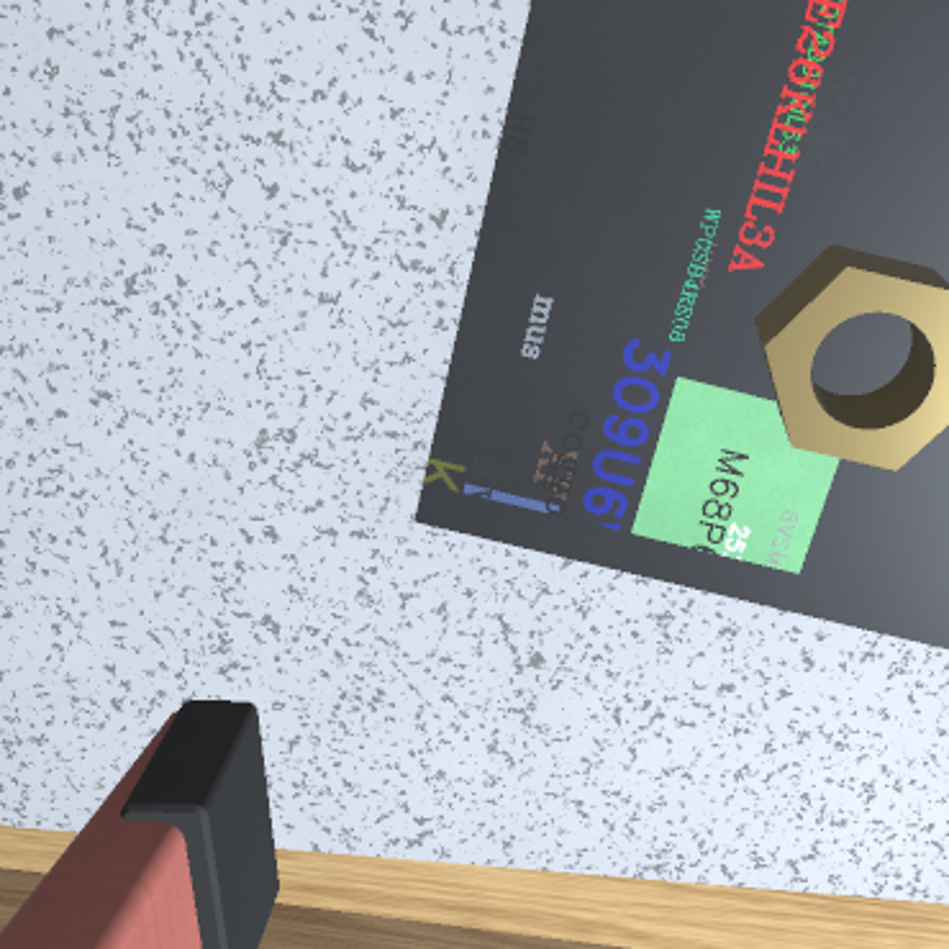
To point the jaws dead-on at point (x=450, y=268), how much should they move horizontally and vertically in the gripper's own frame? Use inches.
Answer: Left: 1.5 inches / up: 0.7 inches.
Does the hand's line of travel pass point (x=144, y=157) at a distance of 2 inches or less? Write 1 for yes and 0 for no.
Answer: 0
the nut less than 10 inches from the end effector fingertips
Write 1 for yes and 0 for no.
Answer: 1
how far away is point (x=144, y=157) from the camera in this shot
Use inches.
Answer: About 10.2 inches.
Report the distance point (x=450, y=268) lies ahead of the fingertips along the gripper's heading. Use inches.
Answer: About 6.1 inches.
